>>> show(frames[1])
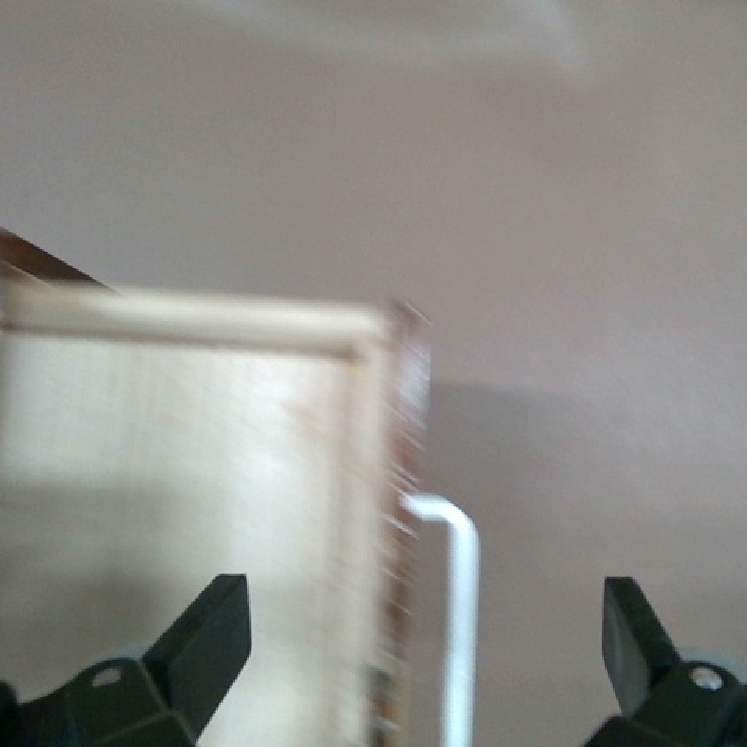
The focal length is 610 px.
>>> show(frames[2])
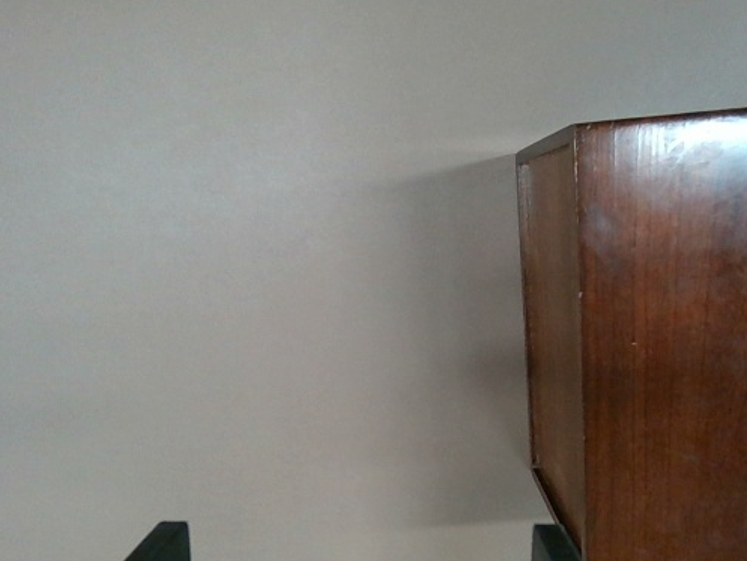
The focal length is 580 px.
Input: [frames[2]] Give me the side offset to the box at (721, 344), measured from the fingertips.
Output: Right by 239 millimetres
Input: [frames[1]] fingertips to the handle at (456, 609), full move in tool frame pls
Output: Right by 5 millimetres, down by 114 millimetres, forward by 236 millimetres
